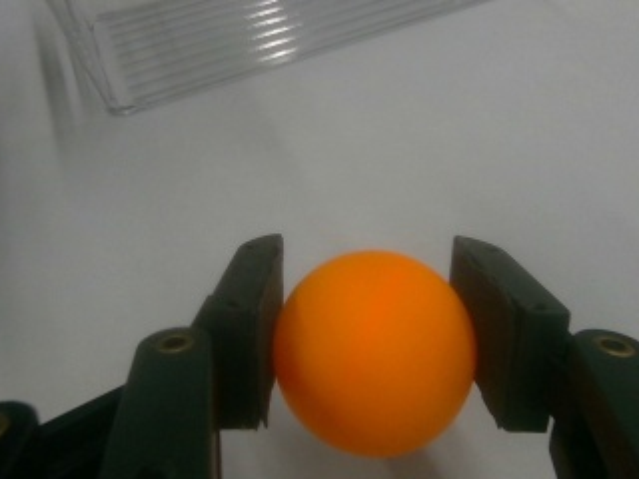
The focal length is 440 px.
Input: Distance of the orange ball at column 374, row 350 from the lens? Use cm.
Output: 6.2 centimeters.
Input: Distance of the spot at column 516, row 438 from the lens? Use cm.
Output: 12.0 centimeters.
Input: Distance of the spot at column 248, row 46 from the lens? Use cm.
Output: 22.7 centimeters.
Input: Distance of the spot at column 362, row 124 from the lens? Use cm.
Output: 19.3 centimeters.
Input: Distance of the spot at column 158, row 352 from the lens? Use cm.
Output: 6.3 centimeters.
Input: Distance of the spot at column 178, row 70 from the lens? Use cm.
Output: 21.9 centimeters.
